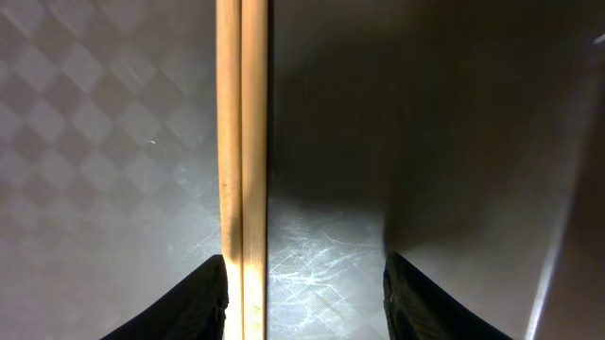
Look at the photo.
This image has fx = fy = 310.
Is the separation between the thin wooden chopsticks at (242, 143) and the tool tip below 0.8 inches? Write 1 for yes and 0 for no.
0

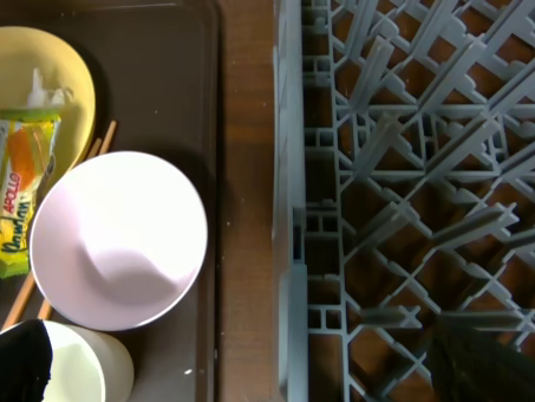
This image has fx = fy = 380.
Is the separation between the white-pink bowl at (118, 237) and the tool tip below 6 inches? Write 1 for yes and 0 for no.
0

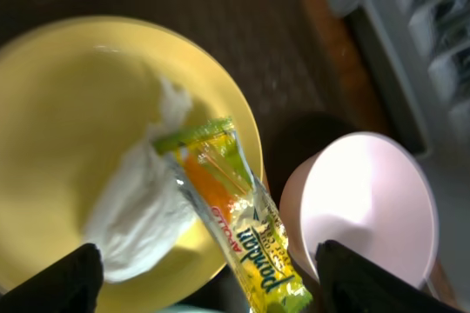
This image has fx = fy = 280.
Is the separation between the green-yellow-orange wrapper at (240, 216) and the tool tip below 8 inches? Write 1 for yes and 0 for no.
1

